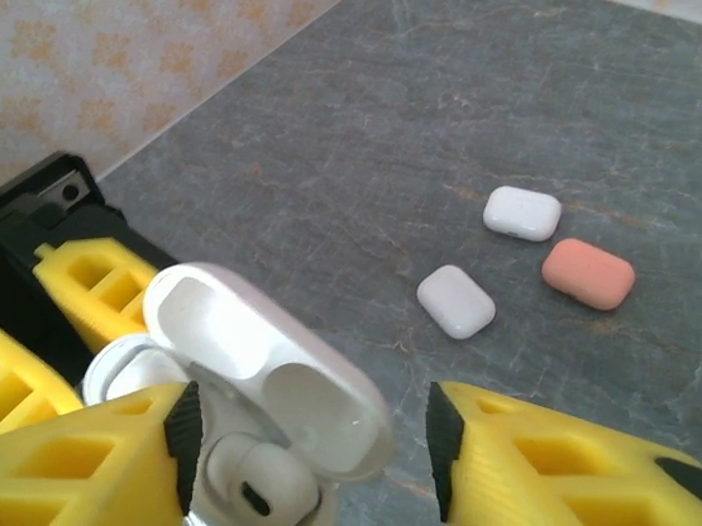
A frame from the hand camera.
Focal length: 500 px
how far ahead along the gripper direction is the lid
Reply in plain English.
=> In the gripper's forward direction, the gap from the tips to the lid measures 7 millimeters.
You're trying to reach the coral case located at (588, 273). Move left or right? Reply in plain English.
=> Relative to the end effector, the coral case falls on the right.
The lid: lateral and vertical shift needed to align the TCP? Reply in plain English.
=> To point right at the lid, I need to shift 6 millimeters to the left and 4 millimeters up.
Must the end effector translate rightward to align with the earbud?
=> No.
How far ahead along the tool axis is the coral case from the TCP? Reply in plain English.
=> Counting only the direction the gripper points, the coral case is ahead of the jaw tips by 247 millimeters.
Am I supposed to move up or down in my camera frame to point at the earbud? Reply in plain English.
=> Judging by the wrist camera, the tool tip reaches alignment with the earbud by moving down.
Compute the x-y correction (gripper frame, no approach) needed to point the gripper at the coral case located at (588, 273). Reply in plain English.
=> Aligning the claw with the coral case located at (588, 273) in the tool frame takes 208 millimeters to the right and 127 millimeters down.
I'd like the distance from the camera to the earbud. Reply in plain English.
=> From the viewpoint of this photo, the earbud is 92 millimeters away.
